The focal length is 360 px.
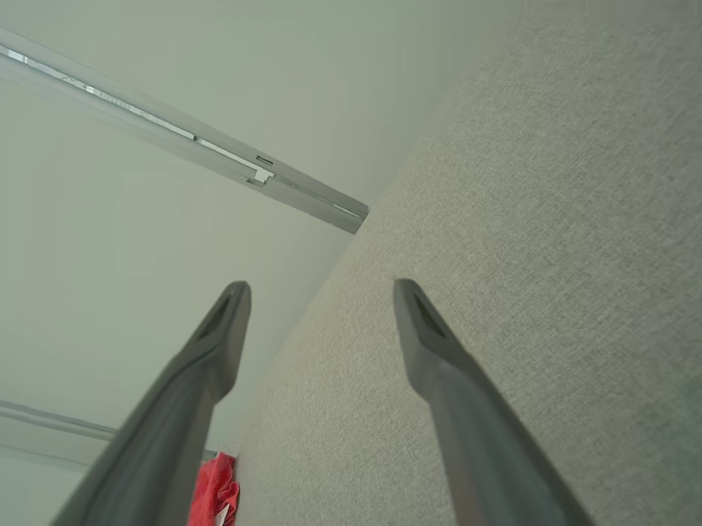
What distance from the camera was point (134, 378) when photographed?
974mm

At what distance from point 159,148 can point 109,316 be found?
0.471m

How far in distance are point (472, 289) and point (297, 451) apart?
9.66 inches

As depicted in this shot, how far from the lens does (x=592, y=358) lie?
0.167 metres

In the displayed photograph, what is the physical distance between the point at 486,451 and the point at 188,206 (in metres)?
0.767

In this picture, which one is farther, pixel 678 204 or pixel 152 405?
pixel 678 204

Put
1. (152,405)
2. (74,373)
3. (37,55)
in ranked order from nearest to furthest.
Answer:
(152,405)
(37,55)
(74,373)

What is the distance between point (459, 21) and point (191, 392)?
0.730 metres

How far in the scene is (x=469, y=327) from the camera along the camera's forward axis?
0.752ft

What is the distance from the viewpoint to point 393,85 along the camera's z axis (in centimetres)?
66.4

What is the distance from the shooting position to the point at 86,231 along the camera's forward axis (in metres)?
0.718

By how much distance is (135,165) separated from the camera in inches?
26.07

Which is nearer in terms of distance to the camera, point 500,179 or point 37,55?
point 500,179

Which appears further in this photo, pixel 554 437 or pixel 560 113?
pixel 560 113

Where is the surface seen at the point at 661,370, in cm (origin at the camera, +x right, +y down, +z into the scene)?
(11.6, 4.0, 14.6)

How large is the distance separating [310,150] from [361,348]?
1.629ft

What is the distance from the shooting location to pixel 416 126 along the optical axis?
0.712 m

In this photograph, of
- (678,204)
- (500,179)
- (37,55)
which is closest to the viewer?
(678,204)

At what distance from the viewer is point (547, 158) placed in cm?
23.1

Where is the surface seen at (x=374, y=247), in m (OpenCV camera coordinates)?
(0.025, -0.016, 0.390)

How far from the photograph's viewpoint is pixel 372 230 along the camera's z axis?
419mm

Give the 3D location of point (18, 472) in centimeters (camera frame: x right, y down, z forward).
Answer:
(-104.0, 66.3, 99.2)

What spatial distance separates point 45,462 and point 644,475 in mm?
1539
